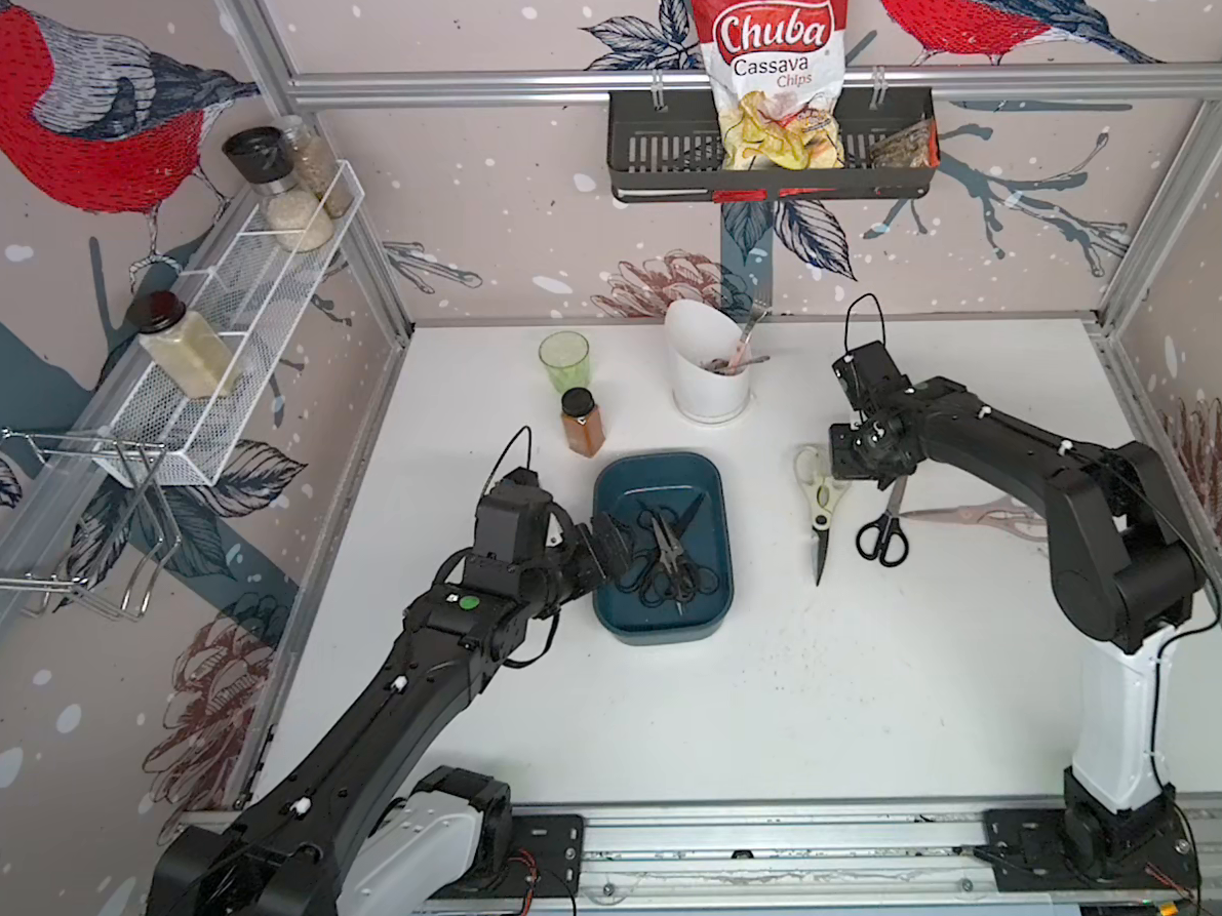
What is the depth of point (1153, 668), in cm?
57.4
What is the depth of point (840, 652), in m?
0.884
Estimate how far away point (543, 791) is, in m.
0.800
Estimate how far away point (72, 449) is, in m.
0.631
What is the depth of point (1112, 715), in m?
0.597
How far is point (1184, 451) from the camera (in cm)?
109.5
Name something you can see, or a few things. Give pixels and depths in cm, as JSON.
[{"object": "black scissors with steel blades", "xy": [885, 538], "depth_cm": 96.9}, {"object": "black scissors", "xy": [643, 573], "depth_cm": 93.8}, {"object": "small black scissors", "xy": [683, 578], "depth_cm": 92.4}, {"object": "teal storage box", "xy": [677, 583], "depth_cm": 92.3}, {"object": "orange spice jar black lid", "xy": [584, 429], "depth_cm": 102.4}, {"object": "glass jar behind on shelf", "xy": [317, 169], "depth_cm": 86.5}]
